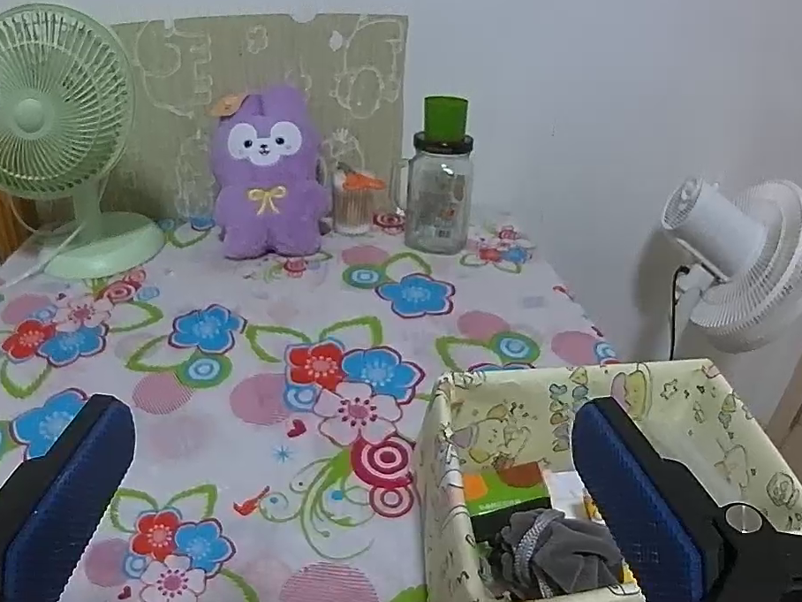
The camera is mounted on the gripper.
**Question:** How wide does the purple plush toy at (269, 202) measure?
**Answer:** Approx. 12.5 centimetres

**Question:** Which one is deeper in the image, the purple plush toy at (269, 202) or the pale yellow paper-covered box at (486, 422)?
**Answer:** The purple plush toy

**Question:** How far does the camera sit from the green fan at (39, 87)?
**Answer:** Approx. 46.1 centimetres

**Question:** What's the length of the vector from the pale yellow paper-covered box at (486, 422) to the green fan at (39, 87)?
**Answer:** Approx. 49.6 centimetres

